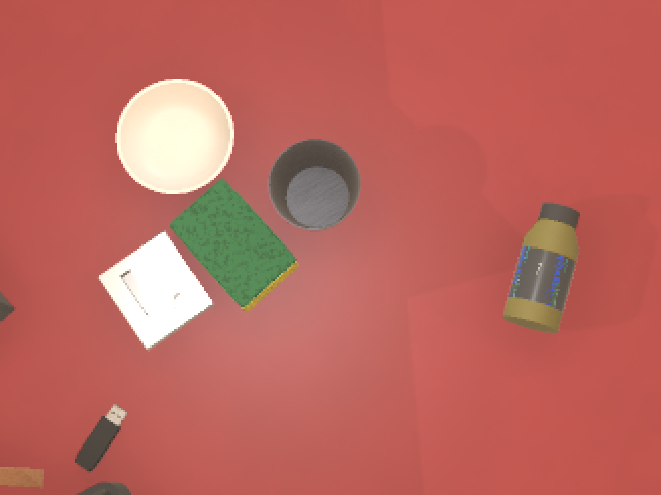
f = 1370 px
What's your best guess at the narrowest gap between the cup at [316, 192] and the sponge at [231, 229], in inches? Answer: 0.6
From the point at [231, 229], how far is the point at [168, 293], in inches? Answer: 2.9
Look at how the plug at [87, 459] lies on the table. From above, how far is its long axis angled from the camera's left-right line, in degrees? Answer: 57
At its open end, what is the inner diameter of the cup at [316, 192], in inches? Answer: 2.7
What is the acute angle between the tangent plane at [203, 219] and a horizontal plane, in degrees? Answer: 0
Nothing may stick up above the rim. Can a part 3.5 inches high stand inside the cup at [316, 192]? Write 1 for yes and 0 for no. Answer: 0
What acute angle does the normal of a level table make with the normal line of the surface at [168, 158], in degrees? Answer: 1
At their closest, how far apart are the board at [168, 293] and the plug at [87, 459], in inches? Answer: 1.9
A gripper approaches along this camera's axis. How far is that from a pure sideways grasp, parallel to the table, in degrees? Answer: 80
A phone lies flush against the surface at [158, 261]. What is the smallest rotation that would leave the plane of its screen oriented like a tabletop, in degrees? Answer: 0
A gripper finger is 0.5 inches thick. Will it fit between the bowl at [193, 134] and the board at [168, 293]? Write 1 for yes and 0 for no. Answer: 1
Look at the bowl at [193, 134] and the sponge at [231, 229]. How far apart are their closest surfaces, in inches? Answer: 0.3
